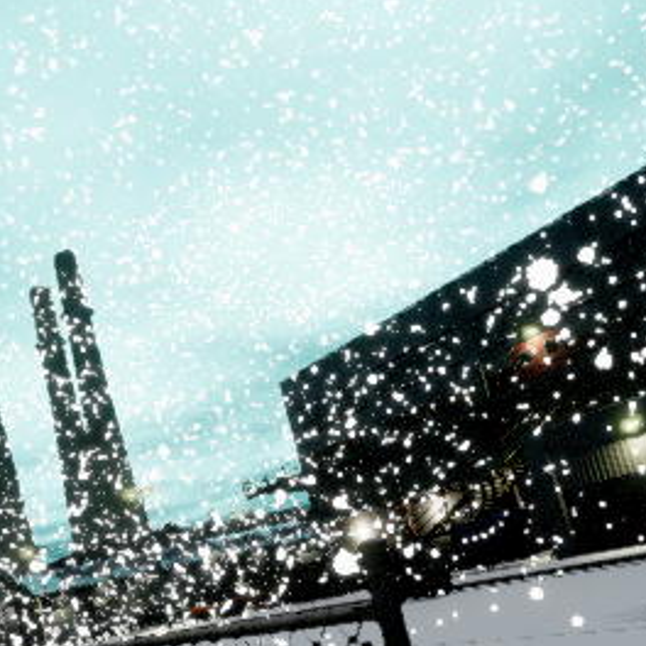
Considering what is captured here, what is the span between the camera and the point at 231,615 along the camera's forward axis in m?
47.3

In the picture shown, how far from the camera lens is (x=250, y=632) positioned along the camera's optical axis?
6.59ft

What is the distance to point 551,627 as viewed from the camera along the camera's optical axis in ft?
48.9

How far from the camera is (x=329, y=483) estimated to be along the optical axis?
170 ft

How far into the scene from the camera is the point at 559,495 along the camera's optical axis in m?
29.4

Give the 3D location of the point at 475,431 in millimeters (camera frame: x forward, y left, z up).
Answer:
(42703, -8199, -6289)

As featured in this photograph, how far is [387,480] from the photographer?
47.4m

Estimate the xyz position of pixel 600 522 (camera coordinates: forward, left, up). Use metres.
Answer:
(28.40, -10.09, -7.50)

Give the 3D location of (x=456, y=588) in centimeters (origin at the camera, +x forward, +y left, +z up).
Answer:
(2879, -507, -1027)

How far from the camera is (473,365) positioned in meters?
42.7

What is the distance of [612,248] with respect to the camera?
122 feet

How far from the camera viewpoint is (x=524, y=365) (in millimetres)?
40442

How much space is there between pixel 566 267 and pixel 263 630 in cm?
3895

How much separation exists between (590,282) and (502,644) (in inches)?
1088
